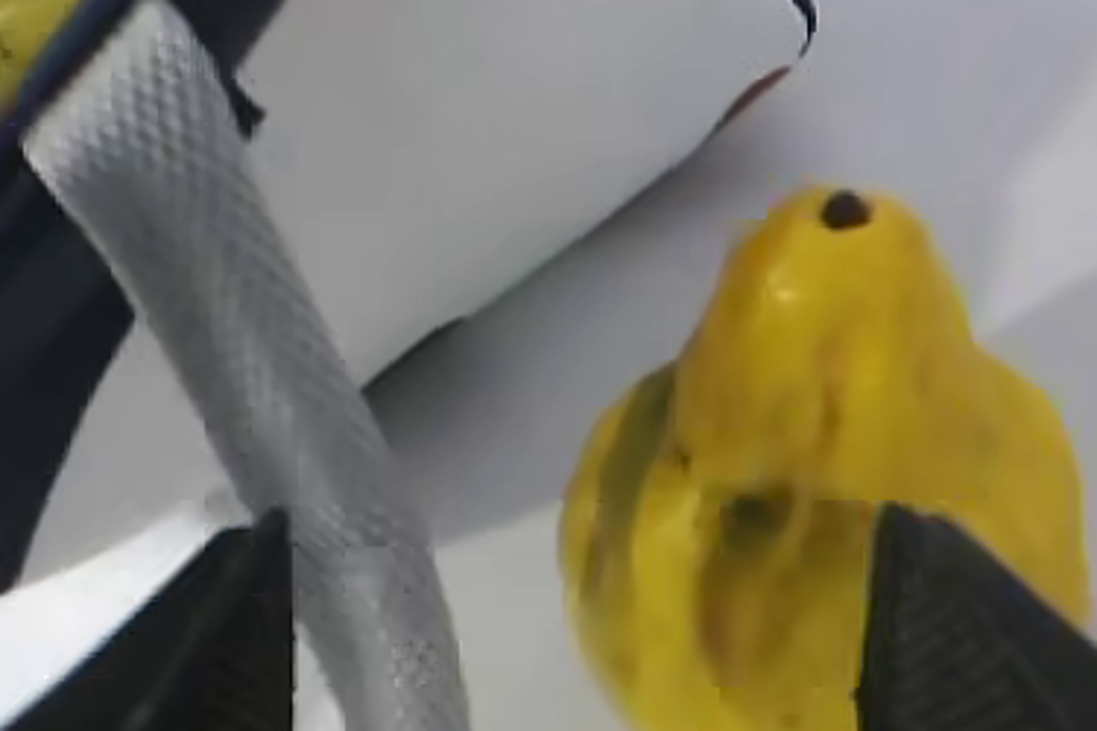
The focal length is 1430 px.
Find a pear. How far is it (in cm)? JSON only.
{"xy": [817, 492], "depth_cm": 17.4}
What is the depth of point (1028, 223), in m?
0.279
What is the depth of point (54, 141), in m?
0.135
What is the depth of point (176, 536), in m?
0.300
